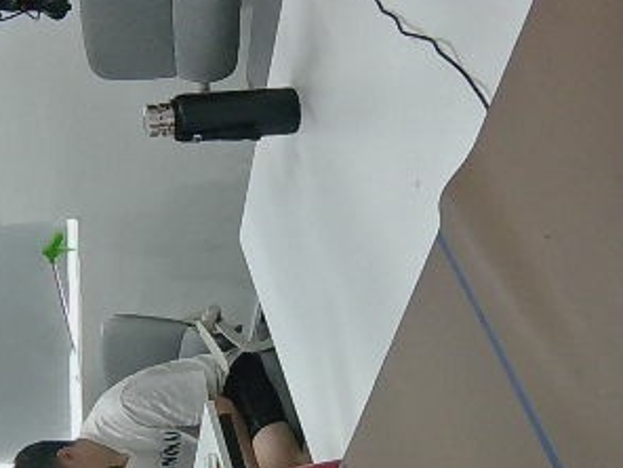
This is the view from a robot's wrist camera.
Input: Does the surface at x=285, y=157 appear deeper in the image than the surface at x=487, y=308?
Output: yes
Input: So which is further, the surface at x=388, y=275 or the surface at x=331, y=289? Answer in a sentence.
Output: From the camera's viewpoint, the farther of the surface at x=388, y=275 and the surface at x=331, y=289 is the surface at x=331, y=289.
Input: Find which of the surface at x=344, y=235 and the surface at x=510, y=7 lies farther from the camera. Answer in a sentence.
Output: Comparing the surface at x=344, y=235 with the surface at x=510, y=7, the object at greater depth is the surface at x=344, y=235.
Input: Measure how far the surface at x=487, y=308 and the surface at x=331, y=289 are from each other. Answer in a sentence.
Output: The estimated distance from the surface at x=331, y=289 to the surface at x=487, y=308 is 0.64 metres.
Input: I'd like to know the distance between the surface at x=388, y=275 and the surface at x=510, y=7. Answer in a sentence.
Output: A string stretched from the surface at x=388, y=275 to the surface at x=510, y=7 would measure 0.41 metres.
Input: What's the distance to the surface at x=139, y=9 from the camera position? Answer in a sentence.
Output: The estimated depth of the surface at x=139, y=9 from the camera is 2.64 metres.
